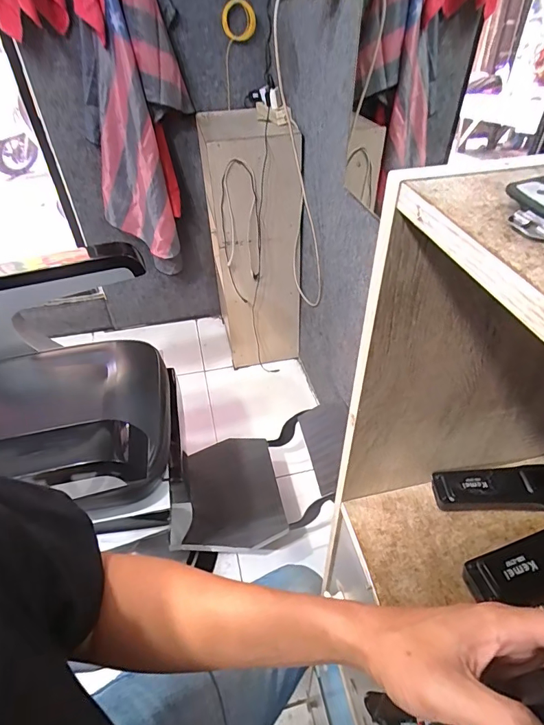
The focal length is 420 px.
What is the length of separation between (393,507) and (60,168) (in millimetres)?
1555

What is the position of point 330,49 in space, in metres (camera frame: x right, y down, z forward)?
(0.135, -0.732, 0.977)

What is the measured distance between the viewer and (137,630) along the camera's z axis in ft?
1.119

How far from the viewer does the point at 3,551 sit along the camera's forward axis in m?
0.264

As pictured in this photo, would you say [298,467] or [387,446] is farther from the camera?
[298,467]

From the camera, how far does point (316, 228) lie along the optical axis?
127.3cm

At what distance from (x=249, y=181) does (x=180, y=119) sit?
359mm

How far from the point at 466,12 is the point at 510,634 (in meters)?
1.824

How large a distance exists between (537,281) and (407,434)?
0.751ft

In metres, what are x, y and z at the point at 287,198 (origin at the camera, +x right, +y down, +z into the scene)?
(0.051, -0.542, 1.380)

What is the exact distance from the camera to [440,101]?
159.9 cm

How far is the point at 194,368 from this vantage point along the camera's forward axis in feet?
5.844

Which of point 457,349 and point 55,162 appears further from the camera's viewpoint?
point 55,162

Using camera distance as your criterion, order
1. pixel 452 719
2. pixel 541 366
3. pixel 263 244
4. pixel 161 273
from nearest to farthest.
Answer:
pixel 452 719 → pixel 541 366 → pixel 263 244 → pixel 161 273

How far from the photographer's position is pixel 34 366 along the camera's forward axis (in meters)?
0.982

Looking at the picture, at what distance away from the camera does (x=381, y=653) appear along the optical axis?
26.0cm

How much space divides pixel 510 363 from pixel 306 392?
1349 millimetres

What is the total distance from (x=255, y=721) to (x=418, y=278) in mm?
603

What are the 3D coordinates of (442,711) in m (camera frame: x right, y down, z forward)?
(0.090, 0.183, 0.220)

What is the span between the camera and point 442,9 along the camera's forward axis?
1346 mm

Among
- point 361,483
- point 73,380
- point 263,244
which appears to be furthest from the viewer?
point 263,244

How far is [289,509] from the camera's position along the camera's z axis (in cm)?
136.3

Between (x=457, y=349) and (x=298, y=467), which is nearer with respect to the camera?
(x=457, y=349)
